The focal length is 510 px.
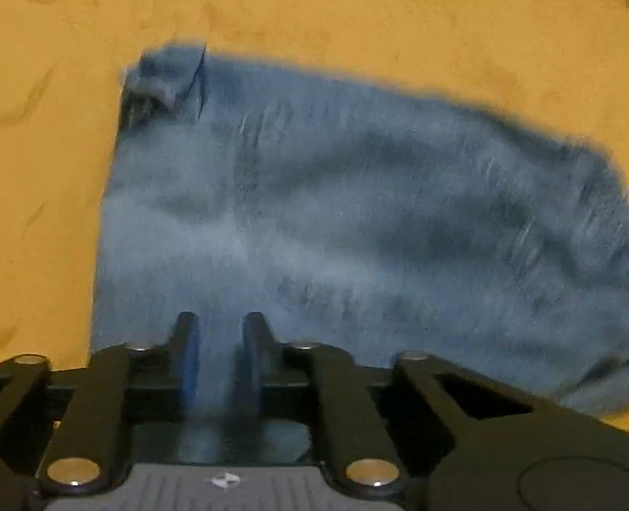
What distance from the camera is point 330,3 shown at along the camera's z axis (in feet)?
1.651

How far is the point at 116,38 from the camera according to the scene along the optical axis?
0.359 m

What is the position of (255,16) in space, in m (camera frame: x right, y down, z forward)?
(-0.050, -0.221, 0.436)

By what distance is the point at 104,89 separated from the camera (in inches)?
12.56

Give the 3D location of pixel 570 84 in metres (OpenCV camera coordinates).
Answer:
(0.344, -0.208, 0.582)

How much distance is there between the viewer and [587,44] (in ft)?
2.356

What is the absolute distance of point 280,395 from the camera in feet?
0.334

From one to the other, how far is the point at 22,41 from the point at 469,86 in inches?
16.15

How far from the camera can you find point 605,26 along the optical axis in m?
0.843

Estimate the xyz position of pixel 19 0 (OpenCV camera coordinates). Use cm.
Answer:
(-25.8, -22.7, 35.9)

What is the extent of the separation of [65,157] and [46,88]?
0.243 ft

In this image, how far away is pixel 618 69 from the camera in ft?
2.295

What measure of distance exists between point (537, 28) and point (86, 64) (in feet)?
2.129

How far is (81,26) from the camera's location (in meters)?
0.359

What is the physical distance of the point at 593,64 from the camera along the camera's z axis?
2.180 ft
